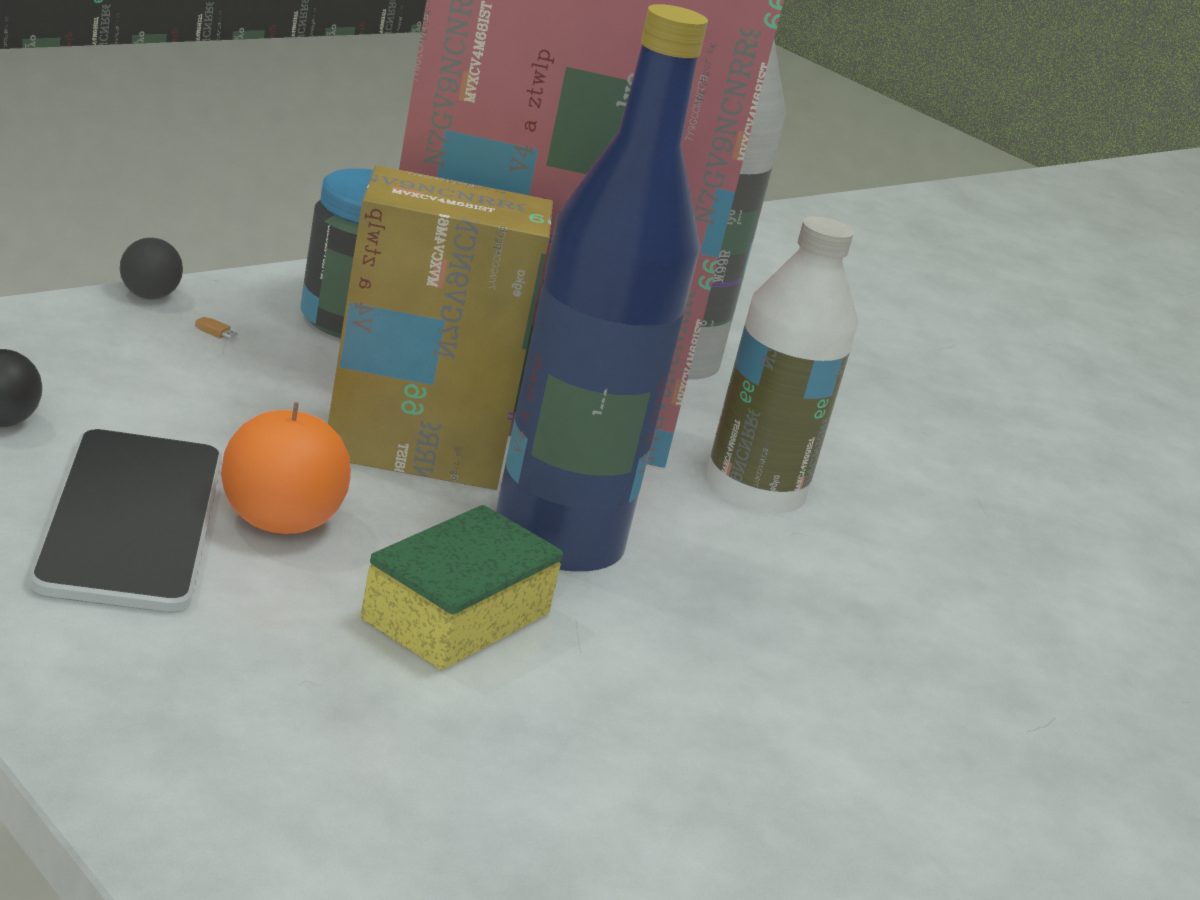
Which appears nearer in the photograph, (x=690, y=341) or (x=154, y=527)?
(x=154, y=527)

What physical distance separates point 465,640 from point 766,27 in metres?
0.376

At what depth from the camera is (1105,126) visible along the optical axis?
4.315 meters

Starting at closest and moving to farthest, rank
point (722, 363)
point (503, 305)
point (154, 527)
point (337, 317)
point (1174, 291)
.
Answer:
point (154, 527) < point (503, 305) < point (337, 317) < point (722, 363) < point (1174, 291)

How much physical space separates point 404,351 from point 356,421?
53 millimetres

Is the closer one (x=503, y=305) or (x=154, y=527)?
(x=154, y=527)

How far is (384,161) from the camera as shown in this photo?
3.571 metres

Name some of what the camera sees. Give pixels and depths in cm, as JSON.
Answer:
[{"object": "bottle", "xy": [786, 375], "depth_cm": 107.5}, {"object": "ball", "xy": [151, 268], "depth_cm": 117.5}]

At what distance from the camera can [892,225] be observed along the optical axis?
1637 millimetres

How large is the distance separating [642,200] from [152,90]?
115.60 inches

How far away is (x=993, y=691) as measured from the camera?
992 millimetres

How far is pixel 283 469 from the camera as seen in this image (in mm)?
947

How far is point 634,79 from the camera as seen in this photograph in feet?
3.010

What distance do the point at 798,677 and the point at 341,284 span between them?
16.27 inches

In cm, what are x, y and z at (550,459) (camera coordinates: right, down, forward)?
(-2.6, 0.5, 98.2)

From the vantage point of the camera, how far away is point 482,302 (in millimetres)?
1018

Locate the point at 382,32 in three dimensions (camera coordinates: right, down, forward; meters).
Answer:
(-0.507, -0.974, 4.318)

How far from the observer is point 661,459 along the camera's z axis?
1137 mm
